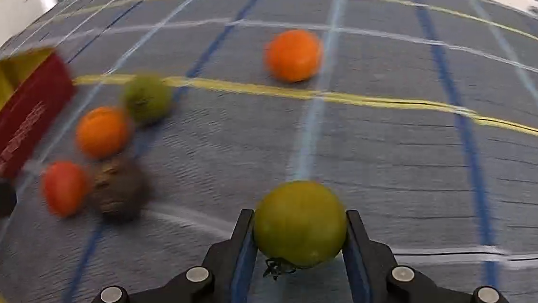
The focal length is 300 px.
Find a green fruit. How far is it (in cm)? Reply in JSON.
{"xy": [299, 225], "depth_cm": 9.8}
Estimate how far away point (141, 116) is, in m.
0.175
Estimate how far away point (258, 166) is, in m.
0.166
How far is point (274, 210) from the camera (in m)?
0.102
